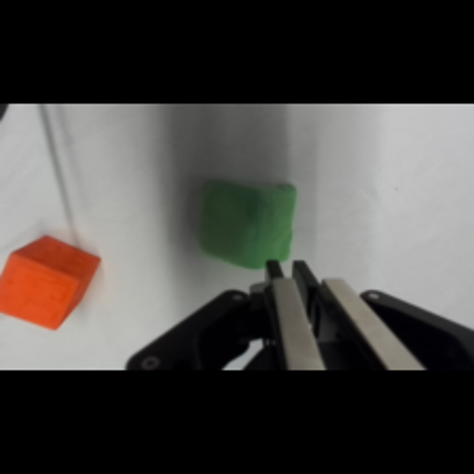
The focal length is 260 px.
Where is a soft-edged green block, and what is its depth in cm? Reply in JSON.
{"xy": [242, 225], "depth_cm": 23.0}
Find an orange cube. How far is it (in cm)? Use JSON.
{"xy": [41, 282], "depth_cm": 21.1}
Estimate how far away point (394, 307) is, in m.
0.100
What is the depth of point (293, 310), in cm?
9.4
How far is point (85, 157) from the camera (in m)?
0.233
